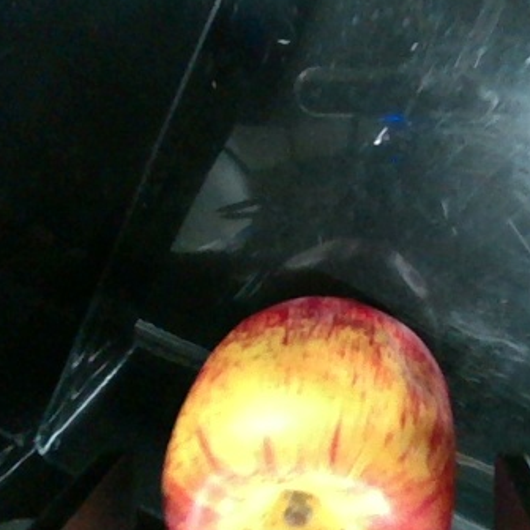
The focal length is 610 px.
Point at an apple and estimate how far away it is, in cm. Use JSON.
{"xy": [309, 472], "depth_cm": 12.0}
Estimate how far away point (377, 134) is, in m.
0.17
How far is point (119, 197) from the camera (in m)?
0.17
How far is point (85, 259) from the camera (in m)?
0.17
